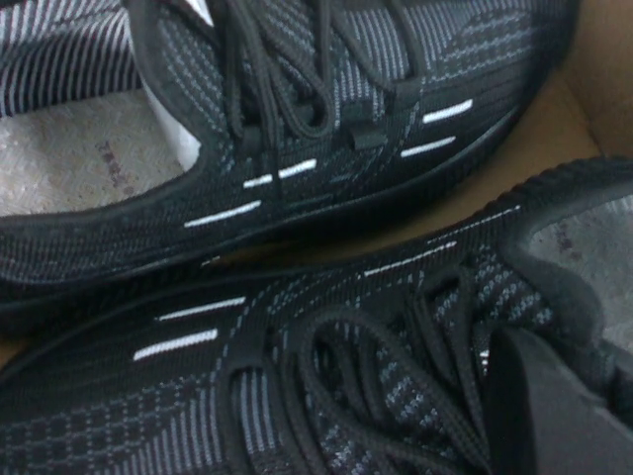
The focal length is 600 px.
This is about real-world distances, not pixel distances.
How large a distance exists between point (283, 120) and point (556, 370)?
10.7 cm

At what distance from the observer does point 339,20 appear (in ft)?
0.606

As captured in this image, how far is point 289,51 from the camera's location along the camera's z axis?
16.7cm

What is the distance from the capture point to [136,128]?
0.222 meters

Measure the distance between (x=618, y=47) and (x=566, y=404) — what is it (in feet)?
0.653

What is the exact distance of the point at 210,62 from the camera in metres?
0.152

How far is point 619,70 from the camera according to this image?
0.774ft

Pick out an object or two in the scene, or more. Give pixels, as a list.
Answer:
- box floor (584, 110)

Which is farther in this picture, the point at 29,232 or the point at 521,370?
the point at 29,232

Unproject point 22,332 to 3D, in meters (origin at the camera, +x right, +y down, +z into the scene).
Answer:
(-0.092, 0.027, 0.191)

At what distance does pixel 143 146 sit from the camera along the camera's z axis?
22.1 cm

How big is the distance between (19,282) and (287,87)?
9.4cm

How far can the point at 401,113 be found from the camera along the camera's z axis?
0.197 metres

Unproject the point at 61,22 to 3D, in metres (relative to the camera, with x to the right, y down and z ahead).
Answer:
(-0.078, -0.069, 0.186)

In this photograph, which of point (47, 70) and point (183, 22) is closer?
point (183, 22)

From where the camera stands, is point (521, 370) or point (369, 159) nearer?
point (521, 370)

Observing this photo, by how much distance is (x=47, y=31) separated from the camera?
0.187 meters

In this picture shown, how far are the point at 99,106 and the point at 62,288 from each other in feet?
0.254
